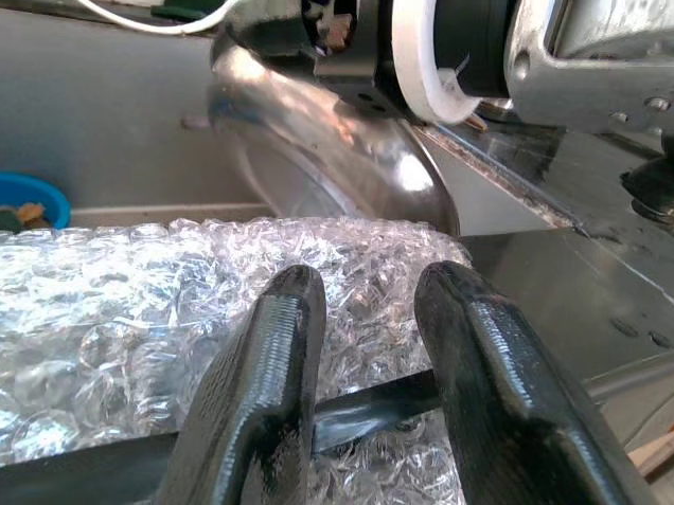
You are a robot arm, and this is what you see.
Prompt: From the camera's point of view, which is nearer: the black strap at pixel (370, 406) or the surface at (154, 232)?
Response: The black strap at pixel (370, 406)

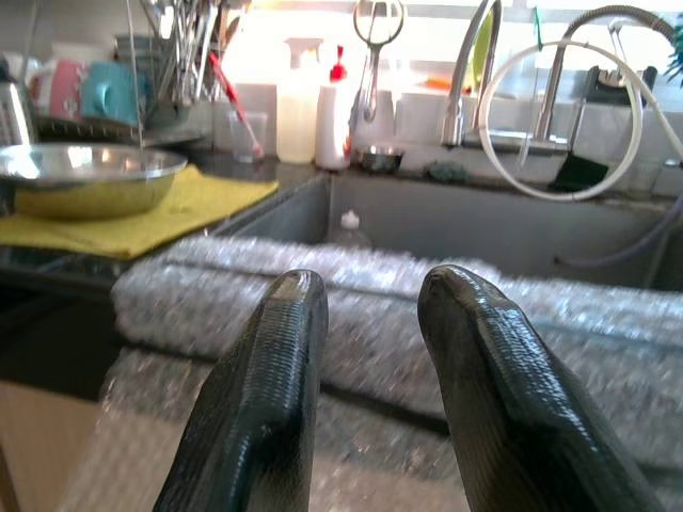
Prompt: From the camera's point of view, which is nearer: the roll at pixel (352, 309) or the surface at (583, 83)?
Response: The roll at pixel (352, 309)

